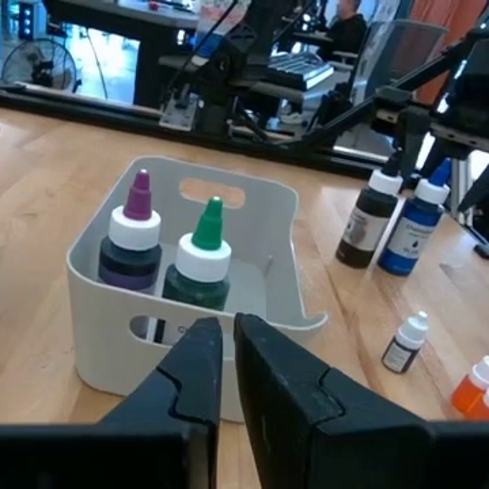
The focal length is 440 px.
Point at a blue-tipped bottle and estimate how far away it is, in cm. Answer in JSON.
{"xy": [421, 209], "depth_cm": 41.0}
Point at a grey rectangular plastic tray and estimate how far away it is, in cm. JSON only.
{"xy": [117, 359], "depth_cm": 24.0}
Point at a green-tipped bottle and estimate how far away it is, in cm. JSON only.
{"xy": [196, 277], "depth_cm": 22.2}
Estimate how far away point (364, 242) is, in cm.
42.9
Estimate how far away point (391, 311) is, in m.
0.389
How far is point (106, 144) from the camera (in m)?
0.637
